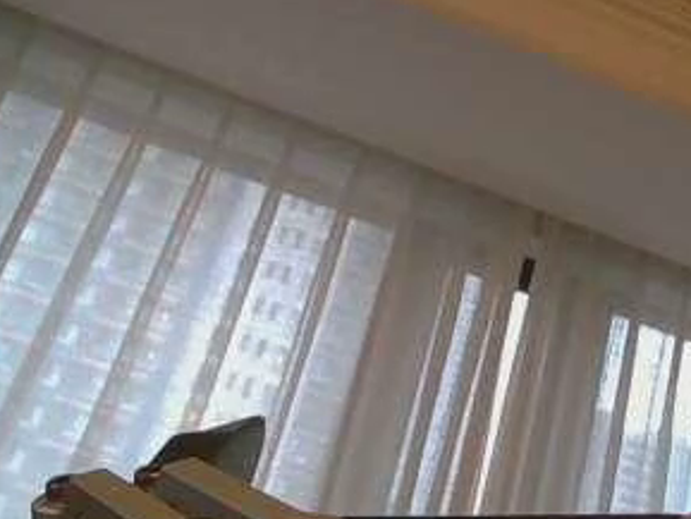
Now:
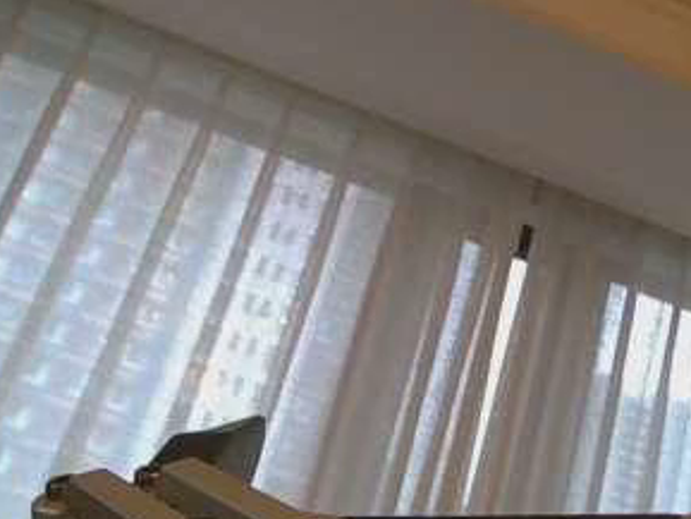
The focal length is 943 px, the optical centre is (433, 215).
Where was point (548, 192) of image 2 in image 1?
[550, 225]
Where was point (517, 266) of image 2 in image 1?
[519, 300]
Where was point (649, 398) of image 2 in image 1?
[652, 433]
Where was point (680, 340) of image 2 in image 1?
[683, 372]
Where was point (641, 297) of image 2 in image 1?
[644, 329]
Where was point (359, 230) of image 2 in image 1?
[360, 267]
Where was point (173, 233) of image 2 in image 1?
[172, 273]
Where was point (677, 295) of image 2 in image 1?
[680, 326]
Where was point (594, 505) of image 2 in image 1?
out of view
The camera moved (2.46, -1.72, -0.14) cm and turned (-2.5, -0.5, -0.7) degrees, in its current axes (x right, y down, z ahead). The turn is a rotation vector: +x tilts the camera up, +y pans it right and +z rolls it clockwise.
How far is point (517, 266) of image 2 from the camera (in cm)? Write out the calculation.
Same point in image 1: (519, 300)
Lens distortion: small
With the camera's turn undone = (519, 300) rotated by (2.5, 0.5, 0.7) degrees = (526, 260)
Disparity in x = 526 - 517 = 9 px, too small to triangulate
Depth ≈ 267.8 cm
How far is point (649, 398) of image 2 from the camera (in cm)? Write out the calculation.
Same point in image 1: (652, 433)
Lens distortion: small
With the camera's turn undone = (652, 433) rotated by (2.5, 0.5, 0.7) degrees = (656, 393)
Disparity in x = 656 - 649 = 7 px, too small to triangulate
Depth ≈ 267.3 cm
